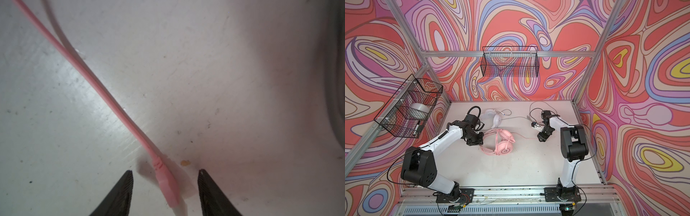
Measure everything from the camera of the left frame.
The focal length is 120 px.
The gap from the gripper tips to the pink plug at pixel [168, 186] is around 0.9 cm.
